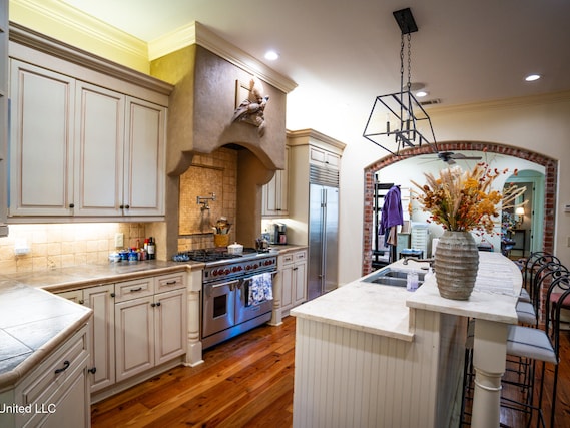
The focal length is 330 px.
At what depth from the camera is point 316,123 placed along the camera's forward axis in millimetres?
5830

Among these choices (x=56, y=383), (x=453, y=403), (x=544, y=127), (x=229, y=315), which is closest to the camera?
(x=56, y=383)

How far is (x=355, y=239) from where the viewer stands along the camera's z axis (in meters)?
5.50

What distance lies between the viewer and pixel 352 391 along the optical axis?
1.68 metres

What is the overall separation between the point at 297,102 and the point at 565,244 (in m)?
4.03

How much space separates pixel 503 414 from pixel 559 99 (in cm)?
392

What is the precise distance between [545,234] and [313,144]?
3341 mm

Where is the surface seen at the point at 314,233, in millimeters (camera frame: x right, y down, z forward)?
(431, 279, 4792)

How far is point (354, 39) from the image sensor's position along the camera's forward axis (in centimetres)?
297

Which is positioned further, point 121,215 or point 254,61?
point 254,61

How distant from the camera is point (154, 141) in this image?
9.81 feet

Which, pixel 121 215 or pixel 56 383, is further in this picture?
pixel 121 215

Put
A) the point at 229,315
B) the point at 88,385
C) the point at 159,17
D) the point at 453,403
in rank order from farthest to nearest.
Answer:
the point at 229,315 > the point at 159,17 > the point at 453,403 > the point at 88,385

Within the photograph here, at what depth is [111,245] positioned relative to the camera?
9.80 ft

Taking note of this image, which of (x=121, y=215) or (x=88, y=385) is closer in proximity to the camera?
(x=88, y=385)

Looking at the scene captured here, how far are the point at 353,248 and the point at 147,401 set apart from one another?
387cm

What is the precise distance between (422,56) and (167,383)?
3.81 m

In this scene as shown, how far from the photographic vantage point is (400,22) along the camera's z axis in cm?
263

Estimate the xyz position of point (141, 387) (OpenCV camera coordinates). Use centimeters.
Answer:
(-113, 137, 259)

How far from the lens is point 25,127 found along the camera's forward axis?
219 cm

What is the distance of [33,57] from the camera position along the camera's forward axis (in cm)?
222

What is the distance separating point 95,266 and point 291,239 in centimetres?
265

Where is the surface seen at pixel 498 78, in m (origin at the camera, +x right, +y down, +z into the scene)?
(2.45, -1.55, 3.71)
